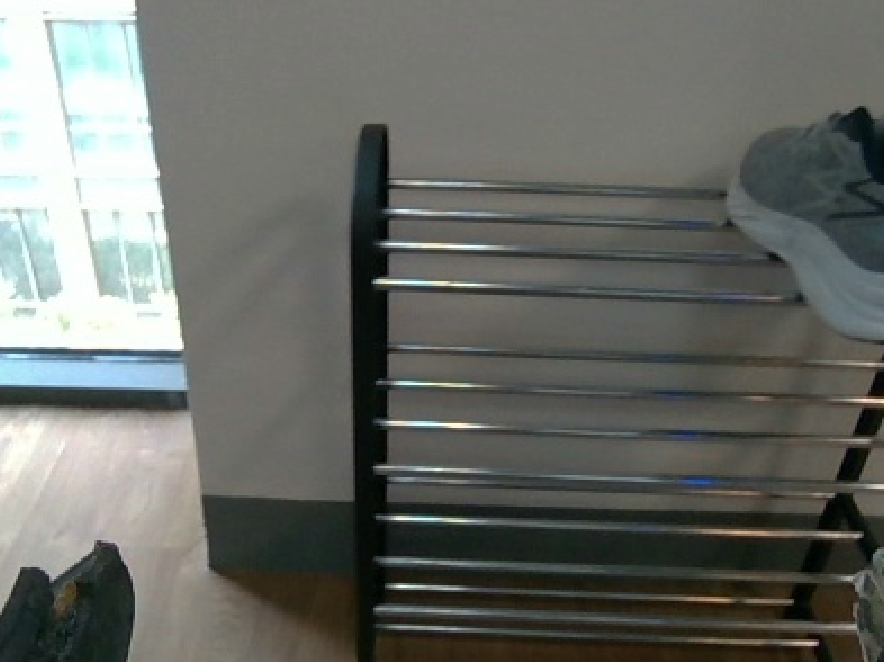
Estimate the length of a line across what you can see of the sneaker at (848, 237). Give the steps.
Actual size: about 12.3 cm
Edges: (833, 327), (870, 116)
Size in pixels = sqrt((870 - 833)^2 + (327 - 116)^2) = 214 px
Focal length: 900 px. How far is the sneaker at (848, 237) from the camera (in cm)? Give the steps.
Distance from the camera = focal length * actual size / size in pixels = 900 * 12.3 / 214 = 51.7 cm
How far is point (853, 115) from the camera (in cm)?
51.6
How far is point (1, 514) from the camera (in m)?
1.009
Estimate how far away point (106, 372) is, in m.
1.243
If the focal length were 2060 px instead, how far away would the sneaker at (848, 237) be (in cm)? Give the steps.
Distance from the camera = focal length * actual size / size in pixels = 2060 * 12.3 / 214 = 118.4 cm
